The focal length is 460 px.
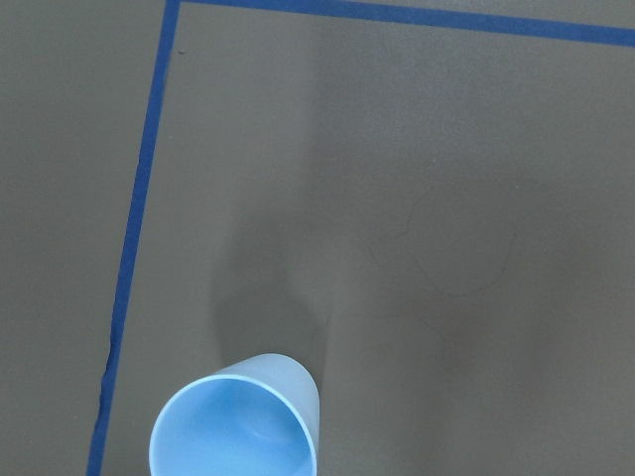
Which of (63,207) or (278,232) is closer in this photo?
(278,232)

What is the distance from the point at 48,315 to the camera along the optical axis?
307mm

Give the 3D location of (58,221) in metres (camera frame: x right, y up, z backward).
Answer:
(-0.174, 0.010, -0.307)

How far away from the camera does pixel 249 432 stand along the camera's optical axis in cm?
27.8

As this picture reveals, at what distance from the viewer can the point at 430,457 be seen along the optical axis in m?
0.273

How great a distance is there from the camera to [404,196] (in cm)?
27.6

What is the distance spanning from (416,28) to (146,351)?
265 mm

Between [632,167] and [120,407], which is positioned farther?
[120,407]

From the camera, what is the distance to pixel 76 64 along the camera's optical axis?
0.306 metres

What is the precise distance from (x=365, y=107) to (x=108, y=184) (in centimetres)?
17.5

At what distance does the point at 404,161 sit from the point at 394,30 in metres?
0.080

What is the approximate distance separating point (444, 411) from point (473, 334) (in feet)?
0.160

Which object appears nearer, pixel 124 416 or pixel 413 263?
pixel 413 263

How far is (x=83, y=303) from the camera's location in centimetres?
30.4

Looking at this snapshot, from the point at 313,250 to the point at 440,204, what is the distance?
0.081 metres

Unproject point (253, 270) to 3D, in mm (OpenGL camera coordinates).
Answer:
(-40, -21, -288)

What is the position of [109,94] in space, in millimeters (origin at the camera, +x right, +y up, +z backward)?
(-138, 94, -303)

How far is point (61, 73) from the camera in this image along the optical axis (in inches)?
12.11

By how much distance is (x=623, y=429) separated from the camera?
25.8cm

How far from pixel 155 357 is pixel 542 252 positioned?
0.247 m

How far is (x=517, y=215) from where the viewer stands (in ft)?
0.877
